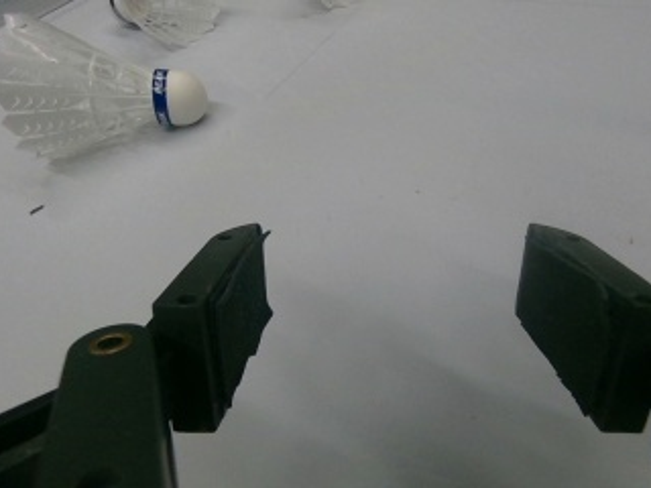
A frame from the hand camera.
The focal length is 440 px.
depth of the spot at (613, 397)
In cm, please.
The camera is 6.9cm from the spot at (613, 397).
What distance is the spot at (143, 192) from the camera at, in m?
It's roughly 0.196m from the lens.
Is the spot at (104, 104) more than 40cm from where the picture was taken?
No.
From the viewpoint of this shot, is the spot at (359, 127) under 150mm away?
No.
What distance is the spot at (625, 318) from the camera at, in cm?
Roughly 6.6cm from the viewpoint.
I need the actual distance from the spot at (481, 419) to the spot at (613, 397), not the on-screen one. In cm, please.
I'd say 4.6cm.
